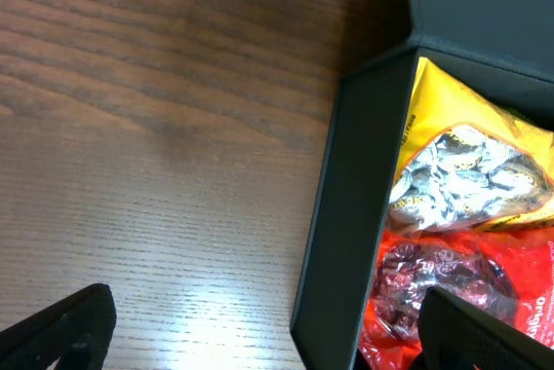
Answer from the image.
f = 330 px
(1) How far forward, along the gripper's axis, is the yellow packet from the tips of the jaws? A rough figure will do. Use a full sentence.
Solution: The yellow packet lies ahead of the gripper tips, along the gripper axis, by 0.09 m.
(2) Where do I need to move, side to side and up and down, to be pointing at the yellow packet? A rough figure will do. Use a full sentence.
Solution: Aligning the claw with the yellow packet in the gripper's own frame takes 0.12 m right and 0.00 m up.
